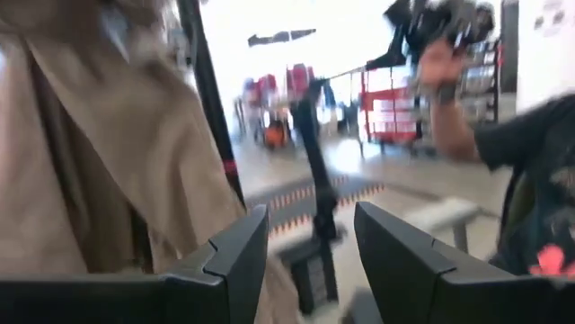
The distance between the lens and pixel (464, 213) is 746 millimeters.
From the lens, pixel (461, 282) is about 54 millimeters away.
The picture puts pixel (332, 226) at a depth of 855 millimeters.
Looking through the camera, pixel (241, 262) is about 64 millimeters away.
As far as I can tell, pixel (199, 41) is 632 millimeters from the camera.
distance from pixel (332, 226) to pixel (199, 41) is roughly 597 millimeters
